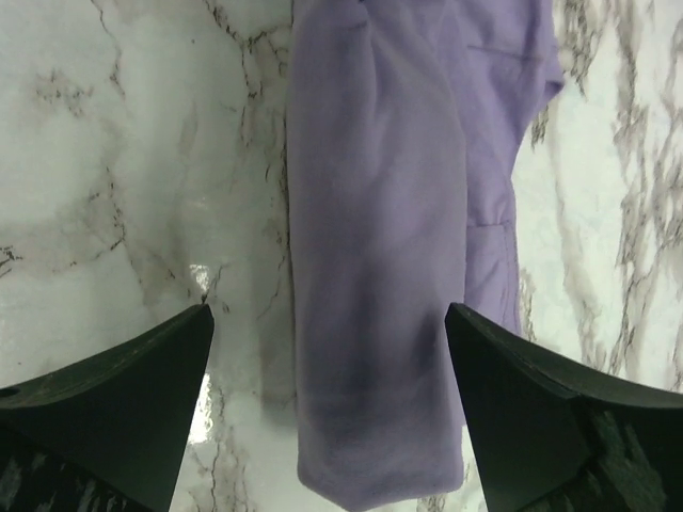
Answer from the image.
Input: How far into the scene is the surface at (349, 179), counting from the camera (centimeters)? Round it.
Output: Maybe 14 centimeters.
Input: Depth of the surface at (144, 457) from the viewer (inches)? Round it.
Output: About 4 inches.
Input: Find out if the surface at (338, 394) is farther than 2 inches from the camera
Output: yes
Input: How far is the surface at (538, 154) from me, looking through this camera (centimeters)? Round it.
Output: The camera is 25 centimeters from the surface at (538, 154).
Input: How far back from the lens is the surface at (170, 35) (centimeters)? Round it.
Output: I'd estimate 15 centimeters.
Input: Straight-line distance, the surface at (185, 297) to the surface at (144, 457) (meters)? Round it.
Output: Just about 0.08 meters.
